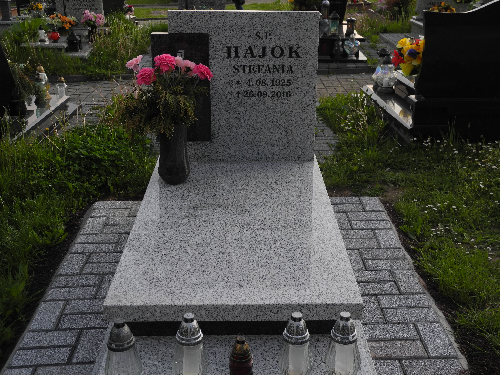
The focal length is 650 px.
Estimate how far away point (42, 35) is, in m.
9.29
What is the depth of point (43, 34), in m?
9.29
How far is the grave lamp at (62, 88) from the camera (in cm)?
633.9
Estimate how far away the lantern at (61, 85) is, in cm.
633.9
